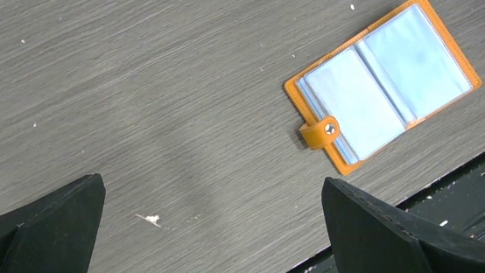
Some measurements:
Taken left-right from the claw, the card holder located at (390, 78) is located 16.4 centimetres to the right.
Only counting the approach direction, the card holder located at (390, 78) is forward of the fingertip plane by 18.6 centimetres.
